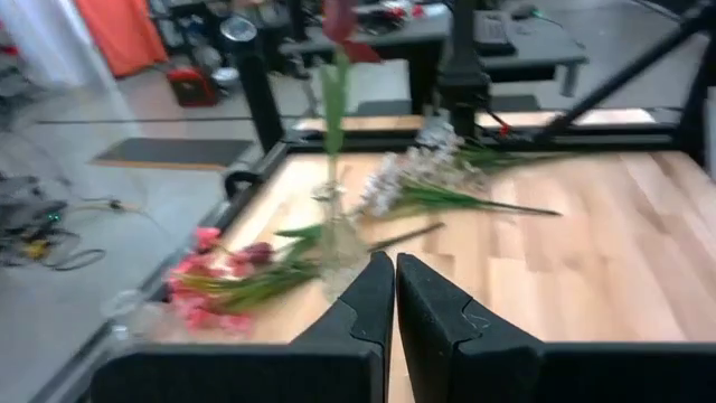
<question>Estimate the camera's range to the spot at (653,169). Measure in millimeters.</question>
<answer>567 millimeters</answer>
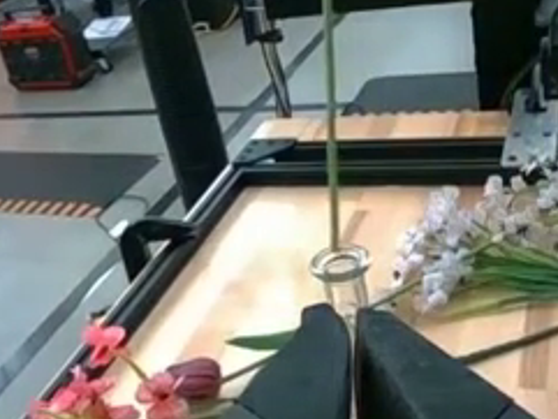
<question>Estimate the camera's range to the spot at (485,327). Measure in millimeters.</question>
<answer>566 millimeters</answer>
